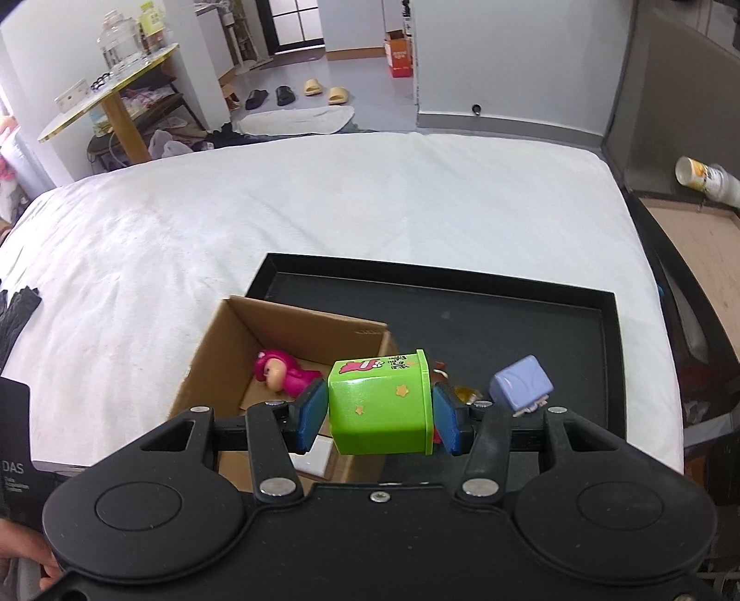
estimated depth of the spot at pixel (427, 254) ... 403 mm
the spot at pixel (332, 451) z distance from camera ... 261 mm
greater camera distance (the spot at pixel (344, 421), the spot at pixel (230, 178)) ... the spot at pixel (230, 178)
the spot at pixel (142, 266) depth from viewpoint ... 448 mm
